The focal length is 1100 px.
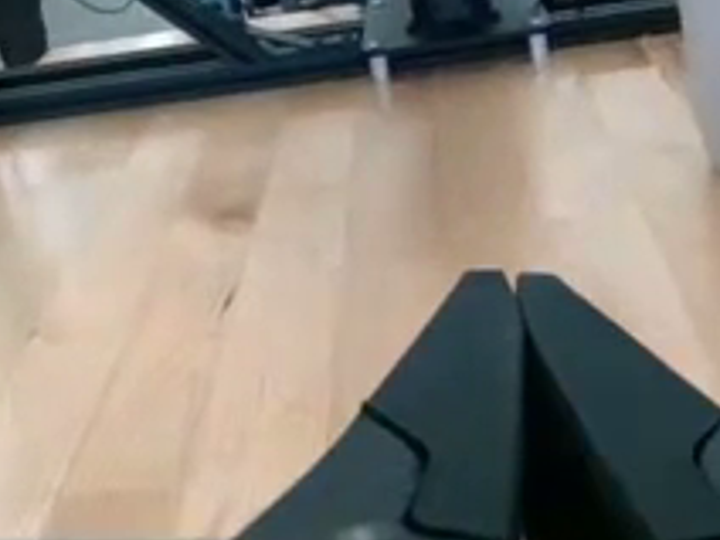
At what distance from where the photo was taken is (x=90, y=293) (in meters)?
0.532

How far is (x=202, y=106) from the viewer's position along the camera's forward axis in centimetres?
74.7

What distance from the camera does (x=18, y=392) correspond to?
0.466 m

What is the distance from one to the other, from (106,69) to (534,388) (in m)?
0.763

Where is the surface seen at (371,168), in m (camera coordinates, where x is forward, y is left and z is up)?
(0.607, -0.007, 0.057)

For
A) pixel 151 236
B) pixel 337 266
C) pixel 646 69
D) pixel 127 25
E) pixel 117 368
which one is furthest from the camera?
pixel 127 25

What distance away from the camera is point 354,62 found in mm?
747

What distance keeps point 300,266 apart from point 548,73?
0.848 feet

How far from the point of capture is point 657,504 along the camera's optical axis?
0.212ft

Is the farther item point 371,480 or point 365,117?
point 365,117

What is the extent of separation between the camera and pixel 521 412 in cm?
8.0

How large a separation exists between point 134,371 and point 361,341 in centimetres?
9.4

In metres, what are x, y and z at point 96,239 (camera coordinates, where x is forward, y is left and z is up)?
(0.585, 0.137, 0.017)

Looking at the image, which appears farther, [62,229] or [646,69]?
[646,69]

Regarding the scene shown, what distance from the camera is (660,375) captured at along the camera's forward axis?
8.1 centimetres

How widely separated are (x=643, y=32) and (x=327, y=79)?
0.218m

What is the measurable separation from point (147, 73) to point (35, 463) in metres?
0.404

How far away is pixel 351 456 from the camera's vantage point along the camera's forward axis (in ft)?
0.233

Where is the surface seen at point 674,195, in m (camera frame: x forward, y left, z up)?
(0.520, -0.150, 0.036)

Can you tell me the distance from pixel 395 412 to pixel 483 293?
26 mm

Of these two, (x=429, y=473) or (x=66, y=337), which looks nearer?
(x=429, y=473)

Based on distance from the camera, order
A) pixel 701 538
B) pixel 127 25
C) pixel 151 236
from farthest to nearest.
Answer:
1. pixel 127 25
2. pixel 151 236
3. pixel 701 538

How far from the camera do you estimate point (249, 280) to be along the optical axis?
519 mm
